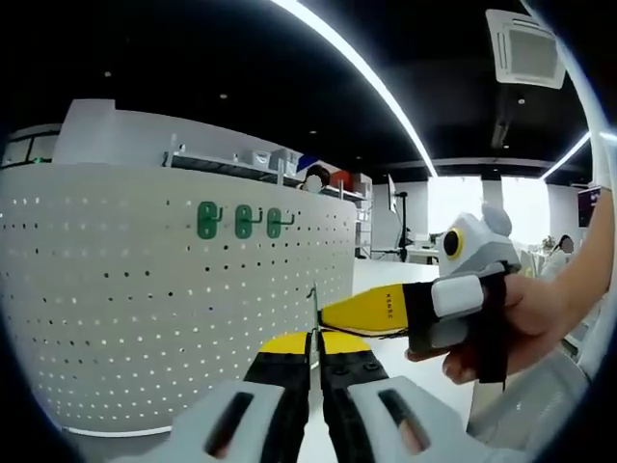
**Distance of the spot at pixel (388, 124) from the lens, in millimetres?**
3018 mm.

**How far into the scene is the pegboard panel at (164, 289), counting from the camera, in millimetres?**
180 mm.

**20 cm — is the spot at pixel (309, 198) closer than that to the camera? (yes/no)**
No.

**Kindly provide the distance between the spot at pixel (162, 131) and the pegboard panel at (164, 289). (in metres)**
2.818 m.

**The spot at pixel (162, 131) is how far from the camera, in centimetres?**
186.2 cm.

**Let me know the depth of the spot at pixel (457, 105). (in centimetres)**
204.2 cm.

